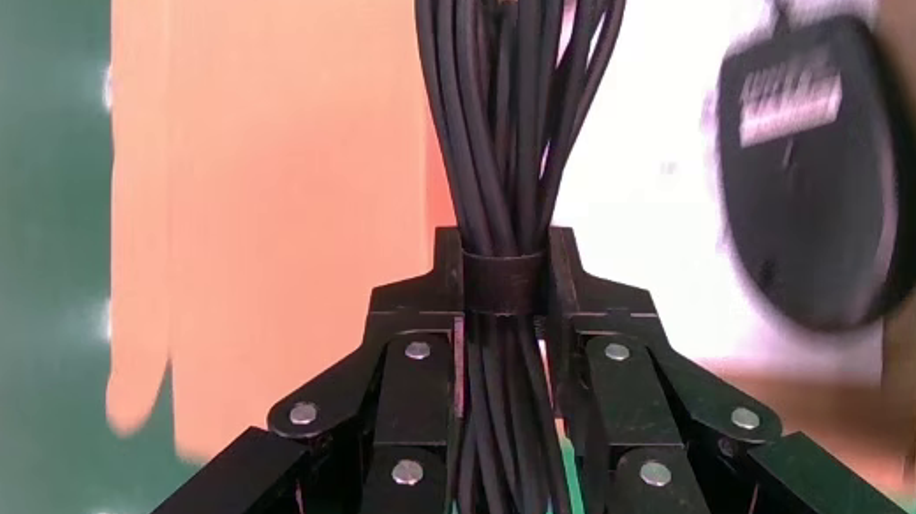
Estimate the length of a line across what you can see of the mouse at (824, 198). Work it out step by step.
Real size ≈ 10.0 cm
Edge pixels: (813, 19), (834, 335)
Size in pixels = sqrt((834 - 813)^2 + (335 - 19)^2) = 317 px
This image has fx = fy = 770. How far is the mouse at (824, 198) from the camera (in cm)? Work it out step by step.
Depth = focal length * real size / size in pixels = 770 * 10.0 / 317 = 24.3 cm
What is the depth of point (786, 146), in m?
0.248
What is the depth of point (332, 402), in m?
0.111
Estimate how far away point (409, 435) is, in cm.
10.2
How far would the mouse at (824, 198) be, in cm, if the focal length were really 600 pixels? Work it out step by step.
Depth = focal length * real size / size in pixels = 600 * 10.0 / 317 = 18.9 cm
